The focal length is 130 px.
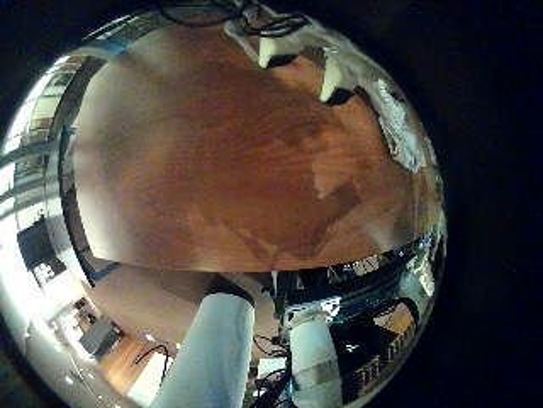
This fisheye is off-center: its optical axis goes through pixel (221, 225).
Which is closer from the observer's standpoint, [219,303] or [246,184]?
[246,184]

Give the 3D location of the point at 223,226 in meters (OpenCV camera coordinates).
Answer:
(0.003, 0.001, 0.142)

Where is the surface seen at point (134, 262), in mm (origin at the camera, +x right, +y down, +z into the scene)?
(-156, 66, 199)

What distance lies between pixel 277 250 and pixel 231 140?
0.421 ft

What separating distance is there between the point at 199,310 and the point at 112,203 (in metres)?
1.065

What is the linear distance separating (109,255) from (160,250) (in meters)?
0.167

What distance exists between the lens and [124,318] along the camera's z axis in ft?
7.359

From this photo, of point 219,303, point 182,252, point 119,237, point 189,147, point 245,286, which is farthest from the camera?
point 245,286

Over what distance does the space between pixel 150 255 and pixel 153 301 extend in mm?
1857

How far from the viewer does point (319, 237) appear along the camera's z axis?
0.120 m

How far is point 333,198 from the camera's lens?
10.5 cm

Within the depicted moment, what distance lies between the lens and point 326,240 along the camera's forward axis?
11.9cm

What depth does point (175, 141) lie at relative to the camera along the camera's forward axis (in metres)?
0.123

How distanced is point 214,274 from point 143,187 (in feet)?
3.394

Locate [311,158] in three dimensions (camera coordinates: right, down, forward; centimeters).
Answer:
(9.0, -6.7, 10.0)

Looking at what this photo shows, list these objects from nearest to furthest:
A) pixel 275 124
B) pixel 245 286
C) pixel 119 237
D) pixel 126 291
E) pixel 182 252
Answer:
pixel 275 124, pixel 182 252, pixel 119 237, pixel 245 286, pixel 126 291

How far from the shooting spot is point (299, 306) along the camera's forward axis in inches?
8.08

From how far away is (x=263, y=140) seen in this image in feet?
0.346

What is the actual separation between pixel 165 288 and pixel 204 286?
525mm

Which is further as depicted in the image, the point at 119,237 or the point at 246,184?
the point at 119,237

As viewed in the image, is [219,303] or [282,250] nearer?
[282,250]

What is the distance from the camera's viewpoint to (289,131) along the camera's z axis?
0.317 feet

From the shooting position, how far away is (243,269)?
0.153m
